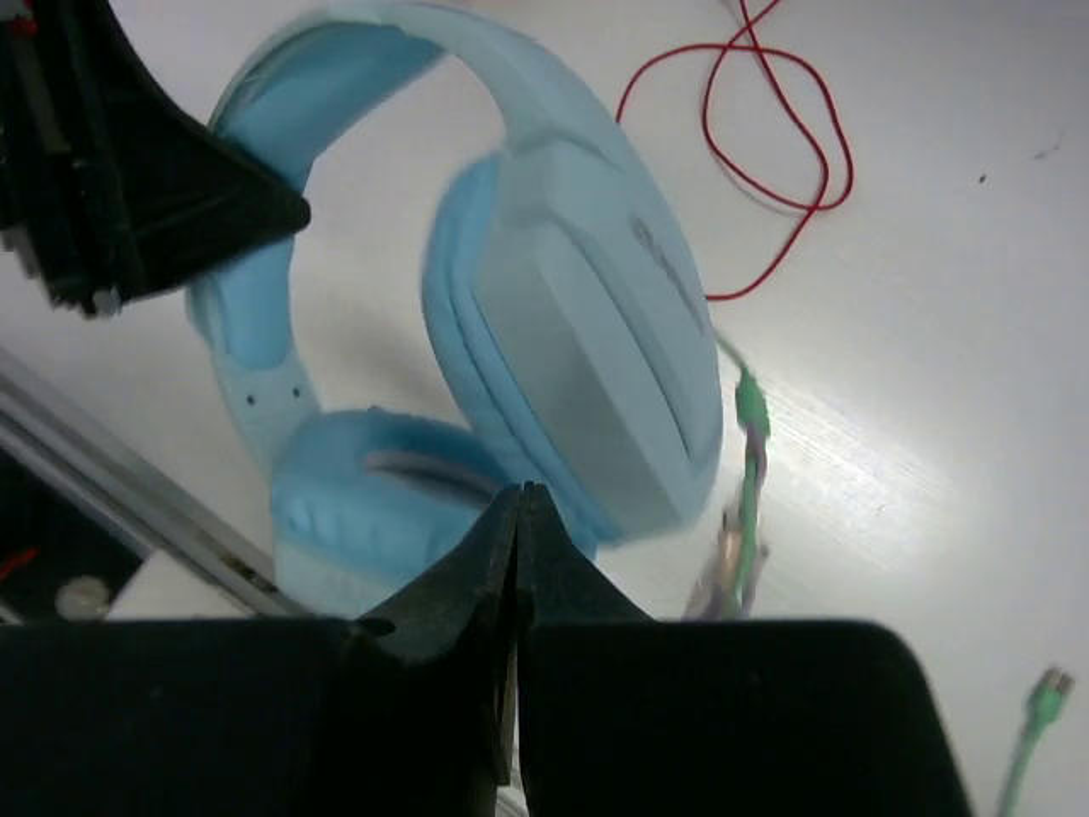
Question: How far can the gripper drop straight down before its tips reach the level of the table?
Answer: The drop is 26.9cm.

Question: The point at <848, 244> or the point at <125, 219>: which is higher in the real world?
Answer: The point at <125, 219> is higher.

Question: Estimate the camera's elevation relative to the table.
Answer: It's 41.9cm up.

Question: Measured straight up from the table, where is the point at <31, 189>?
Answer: Its height is 26.3cm.

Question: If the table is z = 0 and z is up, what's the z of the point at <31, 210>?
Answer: Its height is 26.0cm.

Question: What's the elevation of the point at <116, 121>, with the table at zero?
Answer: It's 25.1cm up.

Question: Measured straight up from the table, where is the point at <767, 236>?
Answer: It's 0.0cm up.

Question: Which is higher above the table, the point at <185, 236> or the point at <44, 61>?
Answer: The point at <44, 61> is higher.

